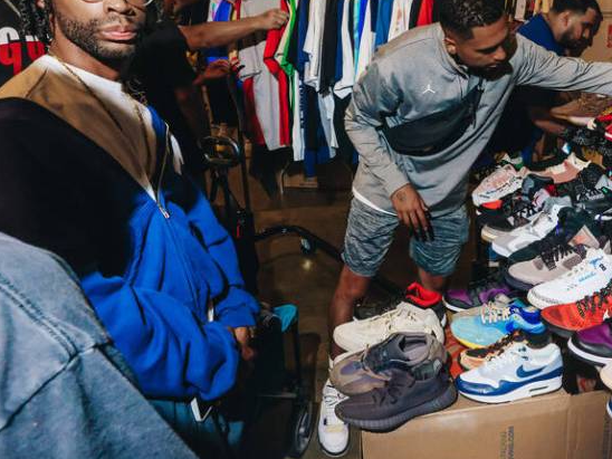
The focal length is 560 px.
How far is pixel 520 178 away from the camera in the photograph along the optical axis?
2.97m

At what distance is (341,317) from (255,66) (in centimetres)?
269

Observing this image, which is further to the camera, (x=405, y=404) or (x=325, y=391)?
(x=325, y=391)

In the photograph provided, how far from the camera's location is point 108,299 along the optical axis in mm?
1323

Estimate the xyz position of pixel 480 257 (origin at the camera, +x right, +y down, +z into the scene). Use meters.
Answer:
(1.18, 0.19, 3.59)

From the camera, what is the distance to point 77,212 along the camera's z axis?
138 cm

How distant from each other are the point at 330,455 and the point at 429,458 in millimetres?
893

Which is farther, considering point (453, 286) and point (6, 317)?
point (453, 286)

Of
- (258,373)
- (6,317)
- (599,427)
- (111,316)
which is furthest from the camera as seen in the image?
(258,373)

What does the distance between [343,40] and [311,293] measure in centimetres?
204

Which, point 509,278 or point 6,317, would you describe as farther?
point 509,278

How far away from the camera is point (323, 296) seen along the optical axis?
4.17 m

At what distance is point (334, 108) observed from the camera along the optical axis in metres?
4.81

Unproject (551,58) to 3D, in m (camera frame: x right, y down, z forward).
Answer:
(1.21, -0.84, 2.62)

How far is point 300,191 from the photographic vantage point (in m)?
6.63

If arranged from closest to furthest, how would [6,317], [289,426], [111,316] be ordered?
[6,317] → [111,316] → [289,426]

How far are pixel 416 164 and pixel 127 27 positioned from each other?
1.52m

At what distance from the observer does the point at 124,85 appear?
6.74ft

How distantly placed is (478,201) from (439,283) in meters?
0.54

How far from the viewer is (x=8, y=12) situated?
2.85 metres

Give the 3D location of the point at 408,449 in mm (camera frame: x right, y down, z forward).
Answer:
(348, 748, 1815)

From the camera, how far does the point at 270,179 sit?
612cm

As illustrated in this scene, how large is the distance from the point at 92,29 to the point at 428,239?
1806 mm
